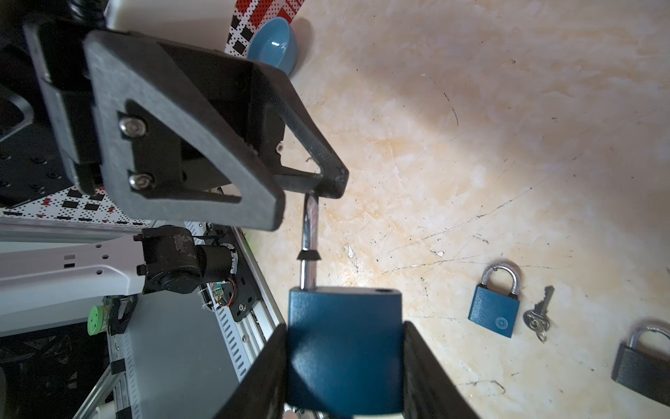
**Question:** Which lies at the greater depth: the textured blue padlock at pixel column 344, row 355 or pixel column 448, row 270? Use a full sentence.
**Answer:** Of the textured blue padlock at pixel column 344, row 355 and pixel column 448, row 270, the more distant from the viewpoint is pixel column 448, row 270.

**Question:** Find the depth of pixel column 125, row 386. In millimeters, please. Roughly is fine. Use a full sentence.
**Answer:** The distance from the camera to pixel column 125, row 386 is 581 millimeters.

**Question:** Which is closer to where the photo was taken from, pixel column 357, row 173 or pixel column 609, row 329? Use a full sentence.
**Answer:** Between pixel column 357, row 173 and pixel column 609, row 329, the lens is nearest to pixel column 609, row 329.

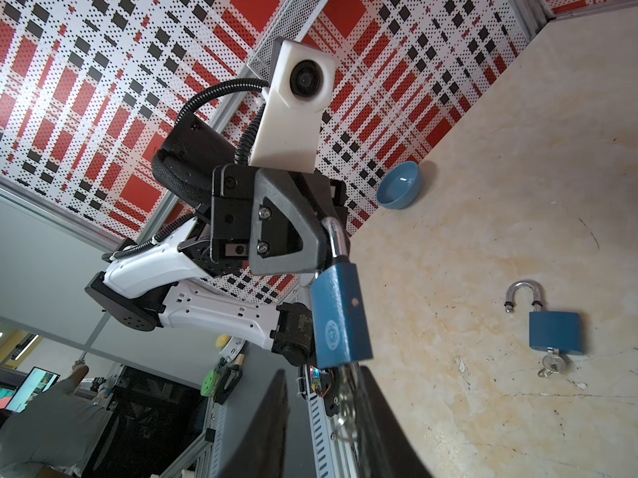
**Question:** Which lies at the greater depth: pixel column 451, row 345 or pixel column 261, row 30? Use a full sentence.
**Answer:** Of pixel column 451, row 345 and pixel column 261, row 30, the more distant from the viewpoint is pixel column 261, row 30.

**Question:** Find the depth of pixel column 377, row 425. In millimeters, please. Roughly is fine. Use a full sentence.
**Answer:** The distance from the camera to pixel column 377, row 425 is 64 millimeters.

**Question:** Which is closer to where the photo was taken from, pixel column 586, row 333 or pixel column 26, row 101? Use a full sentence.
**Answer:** Between pixel column 586, row 333 and pixel column 26, row 101, the lens is nearest to pixel column 586, row 333.

